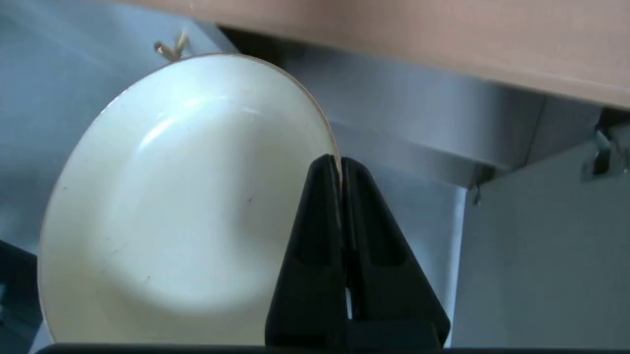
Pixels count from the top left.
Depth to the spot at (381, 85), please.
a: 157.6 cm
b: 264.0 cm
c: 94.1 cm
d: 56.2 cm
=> d
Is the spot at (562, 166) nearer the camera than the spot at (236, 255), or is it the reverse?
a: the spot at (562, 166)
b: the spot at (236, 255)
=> b
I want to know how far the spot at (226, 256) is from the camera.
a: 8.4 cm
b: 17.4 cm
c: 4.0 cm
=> b
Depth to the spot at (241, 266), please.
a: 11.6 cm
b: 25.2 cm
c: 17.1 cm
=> c
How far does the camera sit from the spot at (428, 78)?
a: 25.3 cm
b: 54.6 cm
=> b
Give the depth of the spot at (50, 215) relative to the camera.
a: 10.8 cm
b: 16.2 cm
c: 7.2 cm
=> b
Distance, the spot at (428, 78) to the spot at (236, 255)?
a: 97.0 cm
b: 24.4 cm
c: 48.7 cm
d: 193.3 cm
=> c
